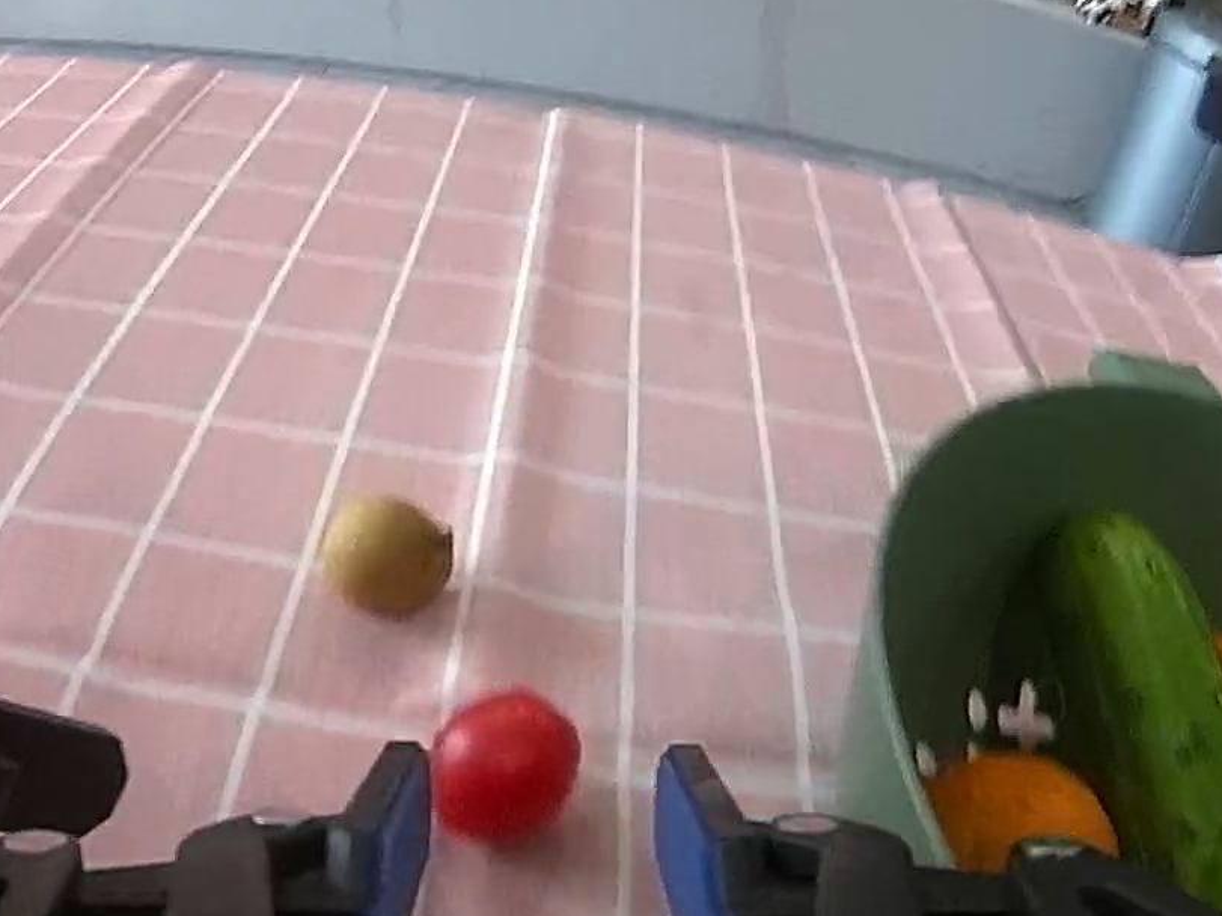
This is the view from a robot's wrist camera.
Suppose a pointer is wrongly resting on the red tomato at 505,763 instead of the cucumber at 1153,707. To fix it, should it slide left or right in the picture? right
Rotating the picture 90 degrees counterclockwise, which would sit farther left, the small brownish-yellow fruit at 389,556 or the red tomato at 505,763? the small brownish-yellow fruit
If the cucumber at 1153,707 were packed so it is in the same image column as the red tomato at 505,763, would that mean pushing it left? yes
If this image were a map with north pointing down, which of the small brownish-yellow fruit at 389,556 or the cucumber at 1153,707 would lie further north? the cucumber
